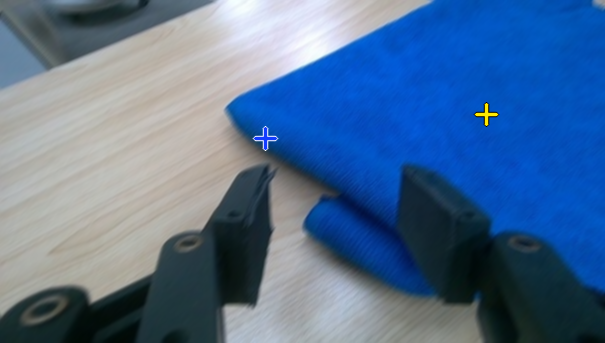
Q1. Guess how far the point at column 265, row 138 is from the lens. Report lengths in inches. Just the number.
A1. 6.9

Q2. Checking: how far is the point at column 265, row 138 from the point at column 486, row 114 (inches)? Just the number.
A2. 5.3

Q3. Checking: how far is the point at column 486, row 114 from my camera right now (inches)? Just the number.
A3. 7.5

